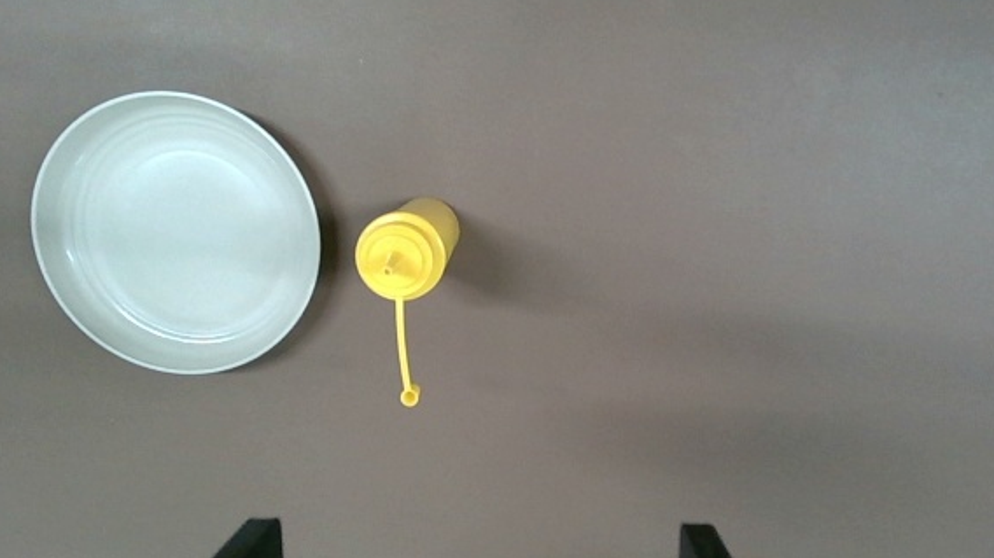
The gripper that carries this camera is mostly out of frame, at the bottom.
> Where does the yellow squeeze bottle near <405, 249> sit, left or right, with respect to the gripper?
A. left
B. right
A
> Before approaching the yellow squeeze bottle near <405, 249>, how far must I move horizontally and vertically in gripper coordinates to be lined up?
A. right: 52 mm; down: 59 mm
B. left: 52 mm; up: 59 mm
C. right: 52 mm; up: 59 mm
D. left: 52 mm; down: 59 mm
B
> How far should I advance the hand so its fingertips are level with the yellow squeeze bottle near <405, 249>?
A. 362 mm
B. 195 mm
B
